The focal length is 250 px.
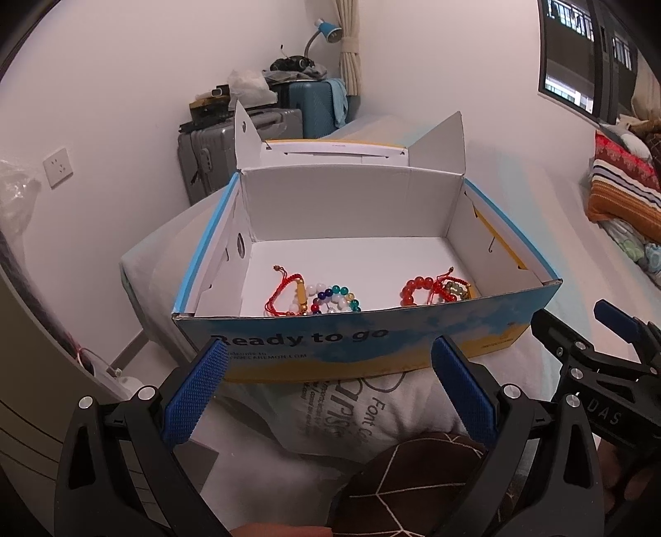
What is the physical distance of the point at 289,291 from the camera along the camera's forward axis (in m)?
0.310

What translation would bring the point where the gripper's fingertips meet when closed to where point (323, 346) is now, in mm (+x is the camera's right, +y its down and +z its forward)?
(-3, 19, 47)

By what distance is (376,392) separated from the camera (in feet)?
0.772

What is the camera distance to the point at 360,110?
4.027 ft

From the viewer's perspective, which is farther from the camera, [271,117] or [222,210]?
[271,117]

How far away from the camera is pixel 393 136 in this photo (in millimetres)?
951

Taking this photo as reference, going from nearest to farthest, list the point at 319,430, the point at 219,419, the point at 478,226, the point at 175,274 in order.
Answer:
the point at 319,430 → the point at 478,226 → the point at 175,274 → the point at 219,419

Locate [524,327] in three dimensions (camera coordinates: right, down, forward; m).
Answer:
(0.219, 0.062, 0.217)

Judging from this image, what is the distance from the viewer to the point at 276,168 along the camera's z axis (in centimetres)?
30.8

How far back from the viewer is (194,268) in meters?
0.174

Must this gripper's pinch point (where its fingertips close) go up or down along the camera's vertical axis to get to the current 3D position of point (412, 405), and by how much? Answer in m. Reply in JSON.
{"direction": "down", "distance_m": 0.102}

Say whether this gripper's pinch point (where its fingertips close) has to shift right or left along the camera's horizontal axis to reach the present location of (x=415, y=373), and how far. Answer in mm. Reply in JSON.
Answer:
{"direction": "right", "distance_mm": 91}

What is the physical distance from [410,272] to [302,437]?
0.955 feet

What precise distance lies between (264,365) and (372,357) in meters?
0.089

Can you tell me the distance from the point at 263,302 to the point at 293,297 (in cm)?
3.8

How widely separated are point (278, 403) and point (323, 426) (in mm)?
60

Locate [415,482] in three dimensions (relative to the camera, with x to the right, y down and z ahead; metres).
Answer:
(0.078, 0.189, 0.159)

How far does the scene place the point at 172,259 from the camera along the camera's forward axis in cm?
36.4

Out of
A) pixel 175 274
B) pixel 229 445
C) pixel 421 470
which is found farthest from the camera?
pixel 229 445

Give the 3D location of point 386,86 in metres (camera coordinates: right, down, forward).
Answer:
(0.309, -0.982, 1.066)

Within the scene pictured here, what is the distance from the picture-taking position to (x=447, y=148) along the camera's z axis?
0.371 meters

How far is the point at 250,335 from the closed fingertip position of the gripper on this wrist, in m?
0.059

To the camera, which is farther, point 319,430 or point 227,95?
point 227,95

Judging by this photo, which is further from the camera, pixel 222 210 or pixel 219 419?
pixel 219 419

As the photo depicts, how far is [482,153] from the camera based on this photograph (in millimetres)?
910

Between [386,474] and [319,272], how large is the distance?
25.6 centimetres

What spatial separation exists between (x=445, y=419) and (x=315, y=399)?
14.2 cm
